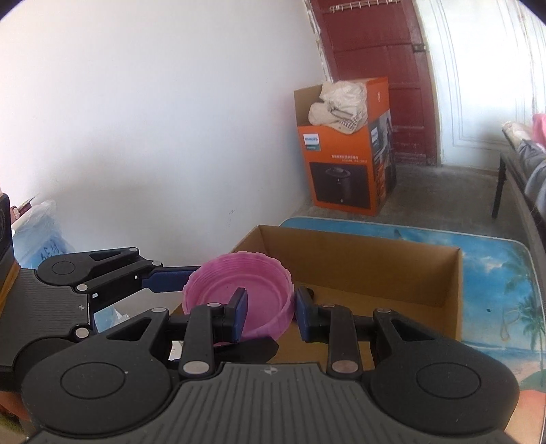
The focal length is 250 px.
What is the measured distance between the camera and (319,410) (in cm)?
4.3

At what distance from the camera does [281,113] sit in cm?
132.2

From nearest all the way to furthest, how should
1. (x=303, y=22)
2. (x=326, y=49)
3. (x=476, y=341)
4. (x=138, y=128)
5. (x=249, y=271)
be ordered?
(x=249, y=271) < (x=476, y=341) < (x=138, y=128) < (x=303, y=22) < (x=326, y=49)

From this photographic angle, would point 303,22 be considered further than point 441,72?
Yes

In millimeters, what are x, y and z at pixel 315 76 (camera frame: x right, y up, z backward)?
(310, 1108, -1552)

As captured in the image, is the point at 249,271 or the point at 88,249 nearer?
the point at 249,271

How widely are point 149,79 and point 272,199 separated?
0.865 metres

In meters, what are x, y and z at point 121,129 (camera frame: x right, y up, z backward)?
(-0.487, 0.335, -0.679)

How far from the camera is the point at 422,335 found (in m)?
0.070

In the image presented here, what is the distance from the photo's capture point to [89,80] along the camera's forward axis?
538mm

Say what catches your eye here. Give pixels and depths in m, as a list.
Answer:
- box (375,260): 0.316 m
- lid (239,277): 0.162 m

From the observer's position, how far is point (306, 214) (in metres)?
1.500

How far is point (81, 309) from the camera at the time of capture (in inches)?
4.10

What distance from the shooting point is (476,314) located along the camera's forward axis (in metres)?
0.265

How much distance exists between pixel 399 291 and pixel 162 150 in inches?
33.24

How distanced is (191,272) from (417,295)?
30.2 cm

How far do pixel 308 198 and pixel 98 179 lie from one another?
1250mm

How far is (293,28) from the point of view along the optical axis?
1.293m
